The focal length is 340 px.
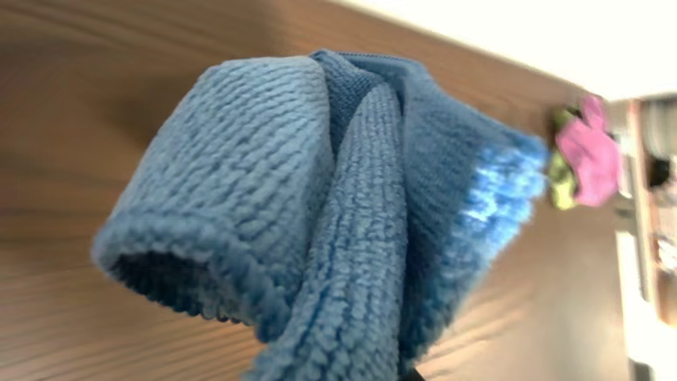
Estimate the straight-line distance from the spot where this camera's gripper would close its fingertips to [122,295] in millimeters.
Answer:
138

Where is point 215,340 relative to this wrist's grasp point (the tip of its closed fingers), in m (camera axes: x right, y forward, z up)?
(-0.074, 0.107, -0.055)

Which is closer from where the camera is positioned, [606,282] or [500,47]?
[500,47]

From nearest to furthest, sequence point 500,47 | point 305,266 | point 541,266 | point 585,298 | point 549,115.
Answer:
point 305,266, point 500,47, point 541,266, point 549,115, point 585,298

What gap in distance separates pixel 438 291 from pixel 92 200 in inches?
6.90

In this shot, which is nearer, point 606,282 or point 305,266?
point 305,266

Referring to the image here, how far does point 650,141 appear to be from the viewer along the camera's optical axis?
102.3 centimetres

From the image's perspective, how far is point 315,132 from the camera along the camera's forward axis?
83mm

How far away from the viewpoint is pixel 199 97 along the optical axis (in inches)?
3.11

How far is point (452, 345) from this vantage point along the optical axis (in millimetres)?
355

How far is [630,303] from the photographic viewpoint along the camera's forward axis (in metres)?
0.837

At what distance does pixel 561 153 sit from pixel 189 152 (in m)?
0.622

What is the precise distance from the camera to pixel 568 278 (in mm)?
584

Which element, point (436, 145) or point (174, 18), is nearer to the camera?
point (436, 145)

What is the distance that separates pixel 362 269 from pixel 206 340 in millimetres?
175

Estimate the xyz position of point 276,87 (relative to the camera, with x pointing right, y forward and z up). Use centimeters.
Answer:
(-1.6, 8.4, 2.5)

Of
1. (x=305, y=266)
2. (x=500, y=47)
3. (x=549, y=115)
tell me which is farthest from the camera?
(x=549, y=115)

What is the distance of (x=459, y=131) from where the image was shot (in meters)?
0.073

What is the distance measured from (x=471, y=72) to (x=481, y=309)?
0.281 m

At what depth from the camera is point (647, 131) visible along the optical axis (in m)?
1.023

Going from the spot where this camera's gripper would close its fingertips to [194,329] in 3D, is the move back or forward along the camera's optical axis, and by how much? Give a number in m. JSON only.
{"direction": "forward", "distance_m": 0.100}

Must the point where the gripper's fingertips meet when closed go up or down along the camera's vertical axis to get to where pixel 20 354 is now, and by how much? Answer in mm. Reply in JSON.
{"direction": "down", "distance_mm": 38}

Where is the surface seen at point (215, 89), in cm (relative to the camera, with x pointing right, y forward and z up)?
(-2.9, 8.0, 2.4)

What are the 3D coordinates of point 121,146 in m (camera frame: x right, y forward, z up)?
(-0.115, 0.178, 0.023)

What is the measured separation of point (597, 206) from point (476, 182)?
82.6cm

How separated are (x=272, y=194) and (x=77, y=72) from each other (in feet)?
0.543

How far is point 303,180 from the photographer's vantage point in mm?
73
